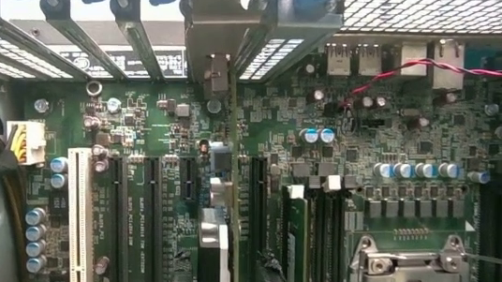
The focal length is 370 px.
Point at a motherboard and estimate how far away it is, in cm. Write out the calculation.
Pixel: (342, 189)
Edges: (28, 239), (480, 187)
Size in pixels = sqrt((480 - 28)**2 + (239 - 187)**2) = 455 px
Actual size ~ 27.3 cm
Depth = focal length * actual size / size in pixels = 370 * 27.3 / 455 = 22.2 cm
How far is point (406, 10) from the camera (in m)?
0.154
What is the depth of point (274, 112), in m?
0.219
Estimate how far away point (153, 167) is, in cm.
21.5
